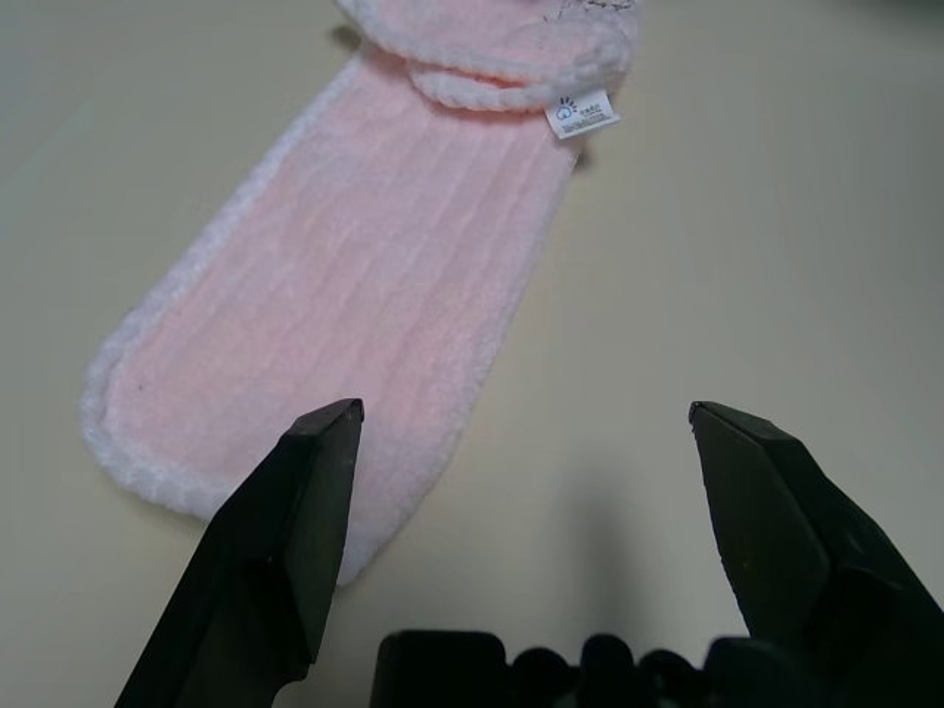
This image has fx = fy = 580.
(1) The small white tag at x=587, y=111 from the pink towel at x=362, y=272, distance?
Solution: About 12.2 cm
(2) Tell me how long the small white tag is, end to end.
Solution: About 2.6 cm
(3) Camera-to-pink towel range?
Solution: About 20.6 cm
